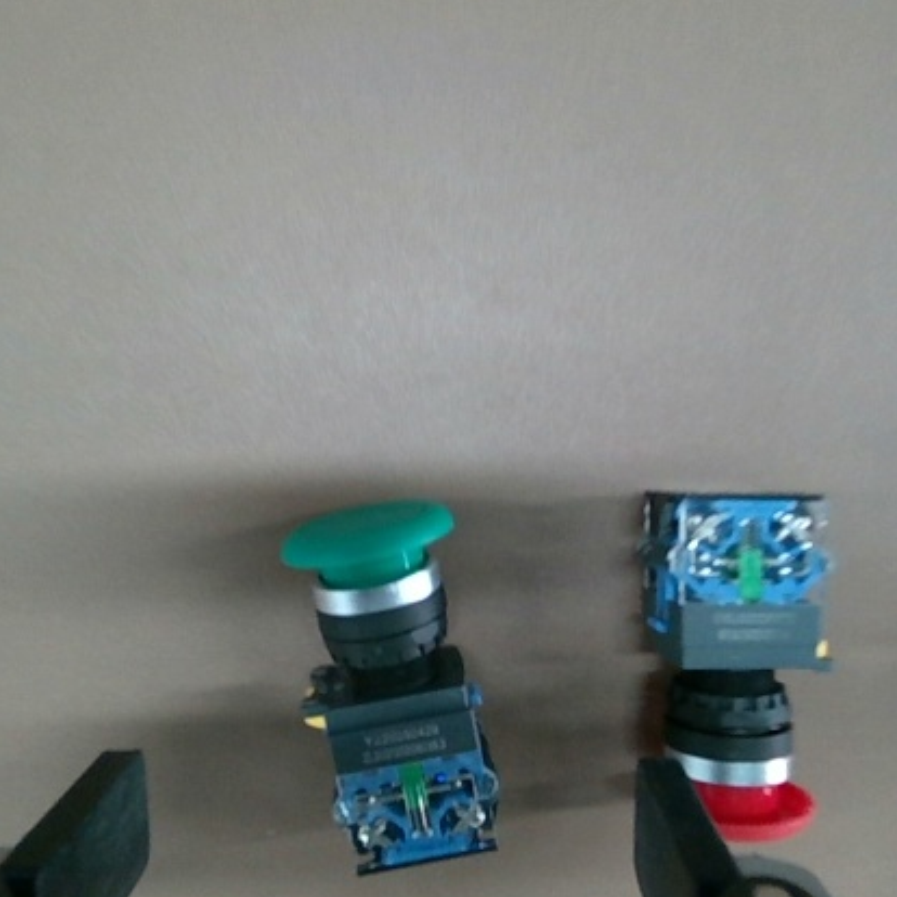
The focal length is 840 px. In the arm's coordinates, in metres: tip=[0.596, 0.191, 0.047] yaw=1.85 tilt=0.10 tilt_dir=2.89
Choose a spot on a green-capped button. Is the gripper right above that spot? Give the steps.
Green-capped button: at (386, 677)
Going straight down, the gripper lands at: (399, 739)
Gap right in the image ~ -0.002 m
Gap up in the image ~ 0.013 m
Image right, in the arm's axes = (cos(yaw), sin(yaw)) = (cos(1.85), sin(1.85)) = (-0.276, 0.961)
Image up, in the arm's axes = (-sin(yaw), cos(yaw)) = (-0.961, -0.276)
Move = gap right * image right + gap up * image up = -0.002 * (-0.276, 0.961) + 0.013 * (-0.961, -0.276) = (-0.012, -0.006) m
Goal = tip + move = (0.596, 0.191) + (-0.012, -0.006) = (0.584, 0.185) m
Distance to move = sqrt((-0.012)**2 + (-0.006)**2) = 0.013 m
Lined up (within 0.02 m)? 0.013 < 0.02, so yes
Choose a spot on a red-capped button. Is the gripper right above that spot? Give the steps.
Red-capped button: at (735, 690)
Going straight down, the gripper lands at: (399, 739)
Gap right in the image ~ 0.078 m
Gap up in the image ~ 0.008 m
Image right, in the arm's axes = (cos(yaw), sin(yaw)) = (cos(1.85), sin(1.85)) = (-0.276, 0.961)
Image up, in the arm's axes = (-sin(yaw), cos(yaw)) = (-0.961, -0.276)
Move = gap right * image right + gap up * image up = 0.078 * (-0.276, 0.961) + 0.008 * (-0.961, -0.276) = (-0.029, 0.073) m
Goal = tip + move = (0.596, 0.191) + (-0.029, 0.073) = (0.567, 0.264) m
Distance to move = sqrt((-0.029)**2 + 0.073**2) = 0.079 m
Lined up (within 0.02 m)? 0.079 >= 0.02, so no
